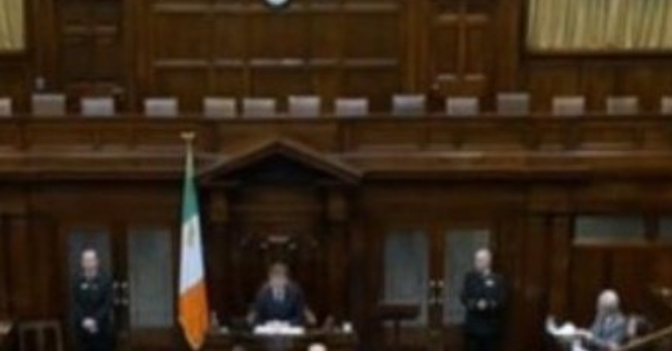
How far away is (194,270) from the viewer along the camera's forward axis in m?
10.9

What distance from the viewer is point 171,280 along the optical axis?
41.8ft

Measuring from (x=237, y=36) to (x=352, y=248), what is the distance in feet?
11.5

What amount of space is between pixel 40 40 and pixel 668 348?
26.8 ft

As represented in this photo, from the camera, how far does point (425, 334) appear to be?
12848mm

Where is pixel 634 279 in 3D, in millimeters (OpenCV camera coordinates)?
(3197, 1118, 12725)

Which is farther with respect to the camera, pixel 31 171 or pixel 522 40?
pixel 522 40

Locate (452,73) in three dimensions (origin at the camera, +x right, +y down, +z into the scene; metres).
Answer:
(1.43, -1.25, 14.65)

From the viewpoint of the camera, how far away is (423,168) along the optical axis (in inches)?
482

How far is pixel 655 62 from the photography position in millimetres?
14870

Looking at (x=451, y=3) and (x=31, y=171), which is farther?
(x=451, y=3)

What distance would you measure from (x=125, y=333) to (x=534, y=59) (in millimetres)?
6065

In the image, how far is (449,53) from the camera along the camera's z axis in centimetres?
1462

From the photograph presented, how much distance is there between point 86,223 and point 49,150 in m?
0.86

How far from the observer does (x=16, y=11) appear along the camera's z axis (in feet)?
47.7

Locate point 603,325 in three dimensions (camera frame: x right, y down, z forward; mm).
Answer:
(2484, 1397, 10996)

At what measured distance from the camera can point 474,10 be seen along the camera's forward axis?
48.1 feet

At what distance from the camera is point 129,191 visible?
1229cm

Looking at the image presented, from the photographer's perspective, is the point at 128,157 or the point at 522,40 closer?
the point at 128,157

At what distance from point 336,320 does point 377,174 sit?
63.2 inches

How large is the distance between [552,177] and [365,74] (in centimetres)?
323
